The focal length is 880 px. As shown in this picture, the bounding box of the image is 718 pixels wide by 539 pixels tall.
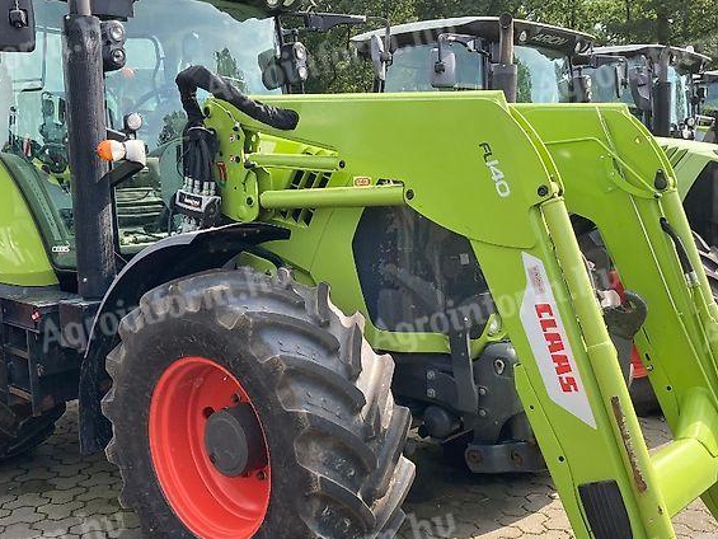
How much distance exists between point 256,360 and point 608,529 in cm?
121

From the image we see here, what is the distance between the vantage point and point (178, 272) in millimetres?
3583

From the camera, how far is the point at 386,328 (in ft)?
11.5

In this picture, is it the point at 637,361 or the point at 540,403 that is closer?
the point at 540,403

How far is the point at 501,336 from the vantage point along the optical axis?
10.9ft

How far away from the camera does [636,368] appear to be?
4410mm

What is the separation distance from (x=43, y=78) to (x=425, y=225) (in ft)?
6.51

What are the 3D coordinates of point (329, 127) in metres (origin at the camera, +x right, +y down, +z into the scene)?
(-0.11, -0.54, 3.40)

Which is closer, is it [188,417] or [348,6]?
[188,417]

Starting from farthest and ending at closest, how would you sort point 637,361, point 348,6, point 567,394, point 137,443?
1. point 348,6
2. point 637,361
3. point 137,443
4. point 567,394

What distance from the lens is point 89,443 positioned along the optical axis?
143 inches

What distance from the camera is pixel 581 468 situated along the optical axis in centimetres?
269

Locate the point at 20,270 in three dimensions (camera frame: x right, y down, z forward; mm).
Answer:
(-1588, 3, 4078)

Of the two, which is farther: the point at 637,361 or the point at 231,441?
the point at 637,361

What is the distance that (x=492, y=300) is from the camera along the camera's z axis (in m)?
3.08

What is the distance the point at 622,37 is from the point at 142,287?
23411 millimetres

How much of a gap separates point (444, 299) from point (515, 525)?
3.84 feet

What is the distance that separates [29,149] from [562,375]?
2.88 meters

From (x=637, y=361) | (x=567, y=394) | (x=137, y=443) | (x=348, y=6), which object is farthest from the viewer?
(x=348, y=6)

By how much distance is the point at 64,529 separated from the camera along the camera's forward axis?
3870 millimetres

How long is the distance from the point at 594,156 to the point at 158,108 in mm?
1977

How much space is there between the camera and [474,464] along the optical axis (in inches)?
130

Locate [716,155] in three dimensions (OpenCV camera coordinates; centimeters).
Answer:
(246, -78, 616)
